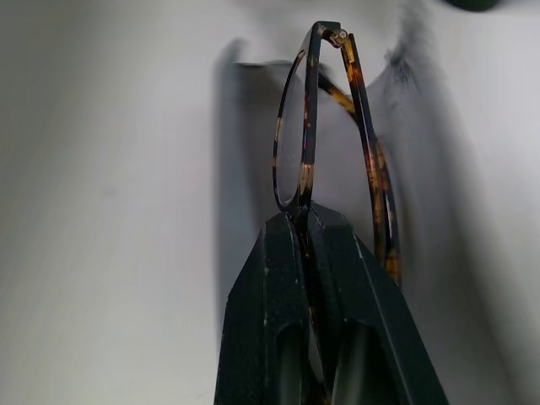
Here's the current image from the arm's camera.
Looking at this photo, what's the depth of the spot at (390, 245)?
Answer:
It's 0.117 m away.
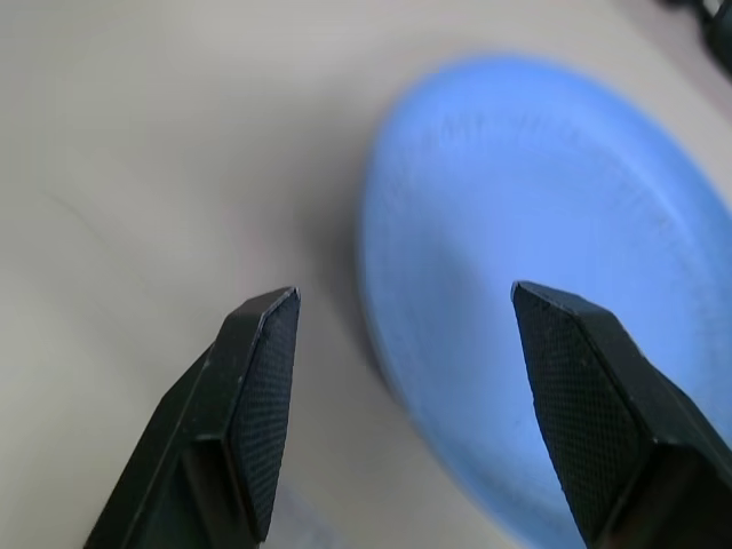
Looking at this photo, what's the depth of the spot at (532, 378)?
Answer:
It's 0.094 m away.
